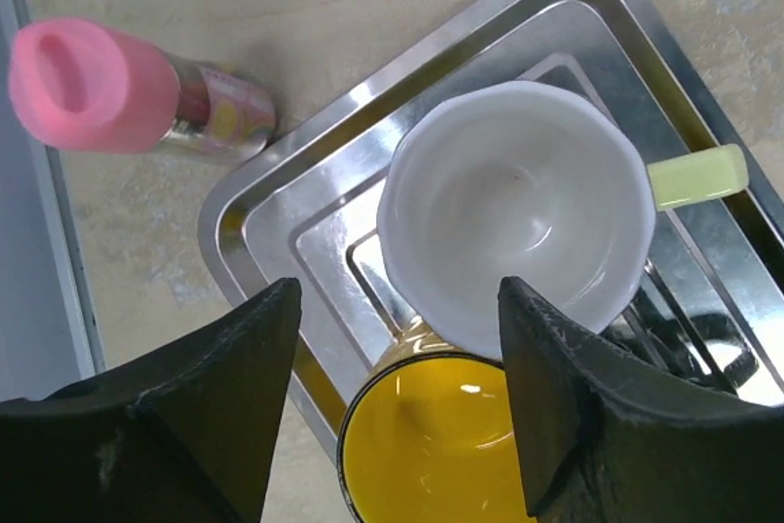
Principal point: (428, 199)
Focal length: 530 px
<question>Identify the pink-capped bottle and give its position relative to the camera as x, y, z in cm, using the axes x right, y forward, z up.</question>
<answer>-10.3, 16.3, 3.4</answer>
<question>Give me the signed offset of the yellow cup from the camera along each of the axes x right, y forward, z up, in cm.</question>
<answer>-0.1, 25.5, -12.1</answer>
